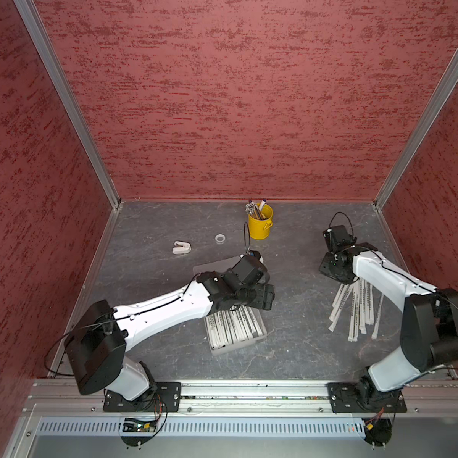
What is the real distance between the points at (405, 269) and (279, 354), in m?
0.62
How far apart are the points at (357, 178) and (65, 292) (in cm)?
119.6
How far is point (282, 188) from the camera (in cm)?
121.7
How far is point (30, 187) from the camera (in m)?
0.76
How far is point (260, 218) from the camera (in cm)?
103.3
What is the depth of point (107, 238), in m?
1.14
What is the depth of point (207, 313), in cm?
56.5
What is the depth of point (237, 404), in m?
0.75
